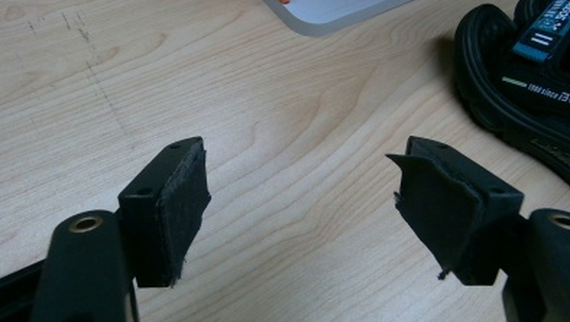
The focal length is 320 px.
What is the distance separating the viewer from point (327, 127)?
20.8cm

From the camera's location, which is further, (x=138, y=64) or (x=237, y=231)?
(x=138, y=64)

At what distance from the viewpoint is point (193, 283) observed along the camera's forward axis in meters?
0.15

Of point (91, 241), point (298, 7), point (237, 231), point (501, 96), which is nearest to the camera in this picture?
point (91, 241)

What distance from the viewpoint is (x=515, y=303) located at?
0.07 meters

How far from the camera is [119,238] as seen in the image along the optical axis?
0.214 ft

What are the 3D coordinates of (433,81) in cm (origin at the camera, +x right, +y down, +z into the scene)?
(11.6, -6.2, 24.6)

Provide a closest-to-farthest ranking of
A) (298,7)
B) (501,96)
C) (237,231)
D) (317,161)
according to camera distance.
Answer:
1. (237,231)
2. (317,161)
3. (501,96)
4. (298,7)

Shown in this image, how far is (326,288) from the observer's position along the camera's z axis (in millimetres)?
159

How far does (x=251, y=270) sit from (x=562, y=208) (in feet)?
0.69

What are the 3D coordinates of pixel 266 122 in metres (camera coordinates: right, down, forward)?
(-0.012, -0.025, 0.202)

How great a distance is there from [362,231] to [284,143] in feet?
0.23

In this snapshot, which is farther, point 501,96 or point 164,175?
point 501,96

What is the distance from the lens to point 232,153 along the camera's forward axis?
0.19m

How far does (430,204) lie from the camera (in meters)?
0.09

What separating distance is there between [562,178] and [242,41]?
0.25 meters

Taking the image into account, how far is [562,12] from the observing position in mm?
207

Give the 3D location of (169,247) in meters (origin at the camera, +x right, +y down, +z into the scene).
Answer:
(-0.028, 0.021, 0.076)

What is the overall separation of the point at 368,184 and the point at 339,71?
3.61 inches

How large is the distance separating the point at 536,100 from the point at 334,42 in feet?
0.47

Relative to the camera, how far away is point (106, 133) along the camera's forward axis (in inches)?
7.07

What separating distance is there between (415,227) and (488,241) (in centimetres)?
2.4
